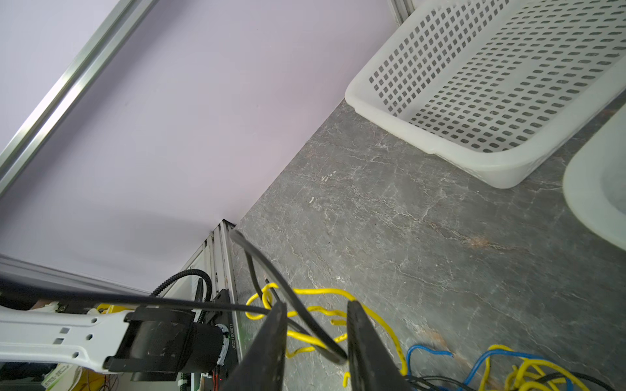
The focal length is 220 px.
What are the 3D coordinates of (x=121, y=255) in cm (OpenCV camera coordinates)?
(-49.2, 15.9, 55.2)

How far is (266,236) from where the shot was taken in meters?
0.470

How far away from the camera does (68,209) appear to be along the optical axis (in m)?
0.463

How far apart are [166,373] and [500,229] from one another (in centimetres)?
42.2

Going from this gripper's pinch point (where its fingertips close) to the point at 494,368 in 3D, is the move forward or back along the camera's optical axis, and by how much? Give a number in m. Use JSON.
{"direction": "forward", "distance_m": 0.087}

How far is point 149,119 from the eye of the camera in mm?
455

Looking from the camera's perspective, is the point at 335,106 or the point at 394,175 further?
the point at 335,106

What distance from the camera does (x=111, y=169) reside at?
465 mm

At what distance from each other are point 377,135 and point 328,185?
0.414ft

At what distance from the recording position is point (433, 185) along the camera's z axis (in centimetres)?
29.2

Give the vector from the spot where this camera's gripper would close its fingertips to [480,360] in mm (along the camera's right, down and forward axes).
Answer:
(141, 88, 93)

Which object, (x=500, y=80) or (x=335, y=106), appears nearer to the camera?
(x=500, y=80)

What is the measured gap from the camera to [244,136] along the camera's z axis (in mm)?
545

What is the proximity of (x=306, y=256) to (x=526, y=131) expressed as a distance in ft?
1.077

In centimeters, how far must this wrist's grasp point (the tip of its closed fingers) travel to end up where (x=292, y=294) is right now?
6.2

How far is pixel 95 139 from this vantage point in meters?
0.433

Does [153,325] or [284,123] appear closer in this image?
[153,325]

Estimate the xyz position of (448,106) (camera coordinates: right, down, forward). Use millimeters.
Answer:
(202, -116, 336)

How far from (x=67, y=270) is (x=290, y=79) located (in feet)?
2.228

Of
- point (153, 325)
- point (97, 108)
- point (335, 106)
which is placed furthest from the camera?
point (335, 106)

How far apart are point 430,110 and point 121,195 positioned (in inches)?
25.62

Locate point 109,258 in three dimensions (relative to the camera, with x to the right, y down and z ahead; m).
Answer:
(-0.515, 0.165, 0.544)

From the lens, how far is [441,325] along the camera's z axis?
215 millimetres

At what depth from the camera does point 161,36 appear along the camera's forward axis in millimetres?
410

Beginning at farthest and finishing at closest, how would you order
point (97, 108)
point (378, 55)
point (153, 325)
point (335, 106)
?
point (335, 106) > point (97, 108) > point (378, 55) > point (153, 325)

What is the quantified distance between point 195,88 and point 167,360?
449mm

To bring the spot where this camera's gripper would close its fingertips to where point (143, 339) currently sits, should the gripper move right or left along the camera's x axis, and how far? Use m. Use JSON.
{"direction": "left", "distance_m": 0.219}
